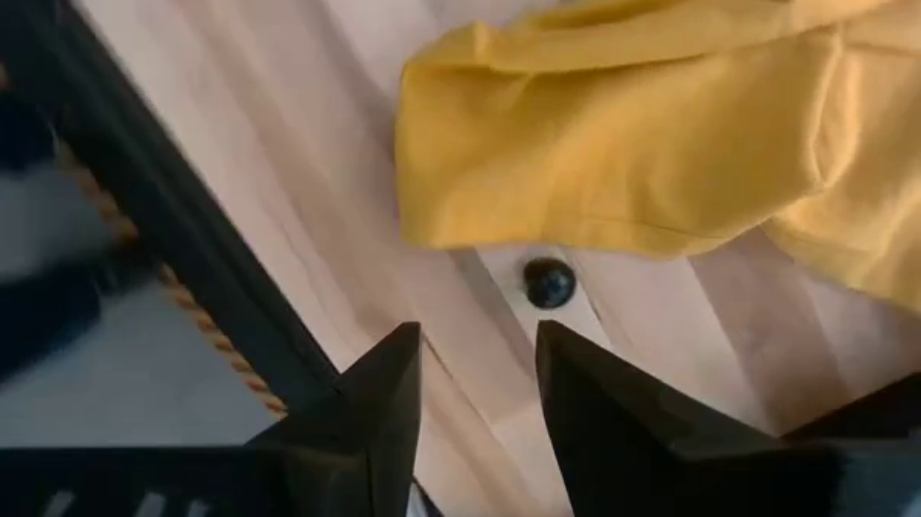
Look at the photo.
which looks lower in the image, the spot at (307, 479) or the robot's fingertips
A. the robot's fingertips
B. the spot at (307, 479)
B
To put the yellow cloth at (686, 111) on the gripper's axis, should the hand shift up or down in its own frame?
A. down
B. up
B
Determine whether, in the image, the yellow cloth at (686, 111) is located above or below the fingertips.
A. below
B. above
B
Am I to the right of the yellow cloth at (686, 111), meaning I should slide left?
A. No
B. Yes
A
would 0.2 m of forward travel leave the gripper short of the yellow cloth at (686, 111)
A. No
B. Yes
A
